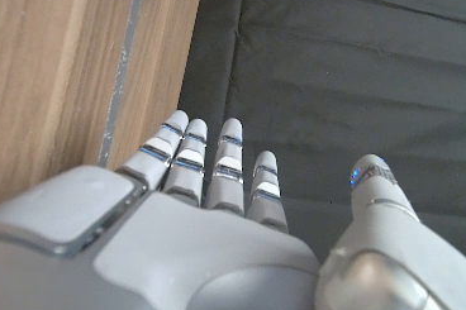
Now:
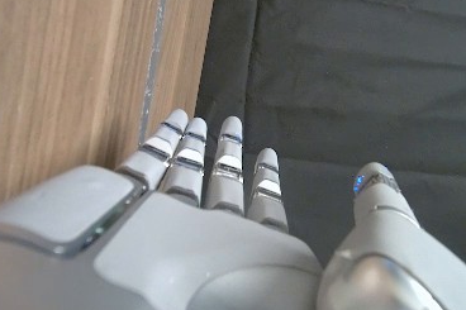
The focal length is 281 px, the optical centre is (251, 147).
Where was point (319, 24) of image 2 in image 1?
[296, 63]
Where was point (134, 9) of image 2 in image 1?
[91, 56]
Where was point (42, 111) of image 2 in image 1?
out of view
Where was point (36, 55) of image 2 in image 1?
out of view
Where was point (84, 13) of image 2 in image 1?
[22, 68]
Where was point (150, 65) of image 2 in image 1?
[111, 108]
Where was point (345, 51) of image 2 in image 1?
[320, 89]
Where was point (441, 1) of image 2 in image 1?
[411, 45]
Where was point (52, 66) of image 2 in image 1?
out of view
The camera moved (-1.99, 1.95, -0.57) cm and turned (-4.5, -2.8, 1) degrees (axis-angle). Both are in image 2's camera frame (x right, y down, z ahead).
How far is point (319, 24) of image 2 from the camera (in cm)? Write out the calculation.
Same point in image 1: (296, 63)
Lens distortion: small, but non-square pixels can throw off triangulation
Depth ≈ 53.7 cm
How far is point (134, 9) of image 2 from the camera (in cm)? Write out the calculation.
Same point in image 1: (91, 56)
Lens distortion: small, but non-square pixels can throw off triangulation
Depth ≈ 20.4 cm
